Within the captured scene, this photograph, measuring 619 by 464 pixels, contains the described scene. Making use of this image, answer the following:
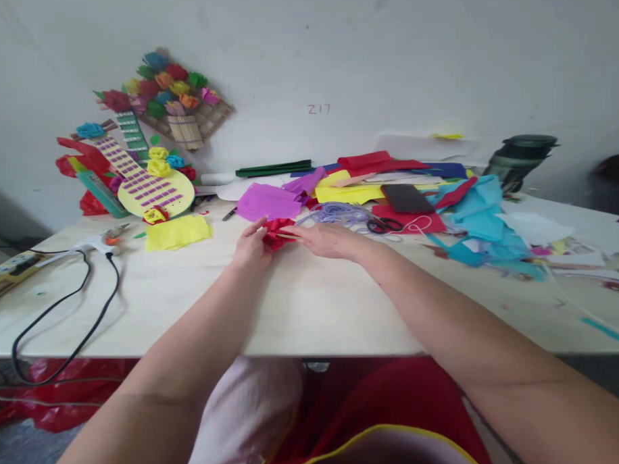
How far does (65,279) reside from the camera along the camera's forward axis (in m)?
0.33

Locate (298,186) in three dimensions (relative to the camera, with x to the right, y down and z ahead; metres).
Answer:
(-0.031, -0.164, 0.572)

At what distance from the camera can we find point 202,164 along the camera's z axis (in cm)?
70.1

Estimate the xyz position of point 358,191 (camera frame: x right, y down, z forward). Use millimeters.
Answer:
(125, -143, 588)

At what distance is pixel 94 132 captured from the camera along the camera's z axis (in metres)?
0.47

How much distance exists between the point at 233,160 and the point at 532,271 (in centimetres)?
79.8

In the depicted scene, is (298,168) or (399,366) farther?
(298,168)

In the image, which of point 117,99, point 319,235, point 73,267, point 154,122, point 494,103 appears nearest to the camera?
point 319,235

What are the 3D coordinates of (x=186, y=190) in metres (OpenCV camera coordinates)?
(-0.335, -0.153, 0.532)

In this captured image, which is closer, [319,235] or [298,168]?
[319,235]

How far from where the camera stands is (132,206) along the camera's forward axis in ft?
1.59

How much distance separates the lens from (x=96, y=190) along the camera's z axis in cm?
45.1

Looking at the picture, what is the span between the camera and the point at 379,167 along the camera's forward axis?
64.9 centimetres

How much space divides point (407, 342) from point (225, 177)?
70.3 cm

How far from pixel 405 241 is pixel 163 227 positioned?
1.726 feet

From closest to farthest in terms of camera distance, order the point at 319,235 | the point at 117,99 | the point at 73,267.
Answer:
the point at 319,235 < the point at 73,267 < the point at 117,99

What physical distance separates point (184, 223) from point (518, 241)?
64.7cm

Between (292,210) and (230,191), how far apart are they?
0.24m

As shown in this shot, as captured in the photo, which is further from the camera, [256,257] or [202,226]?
[202,226]

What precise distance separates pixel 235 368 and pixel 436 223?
478mm

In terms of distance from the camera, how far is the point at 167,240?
1.371ft

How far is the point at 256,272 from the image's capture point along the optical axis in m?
0.31

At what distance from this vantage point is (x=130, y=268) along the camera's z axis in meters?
0.35
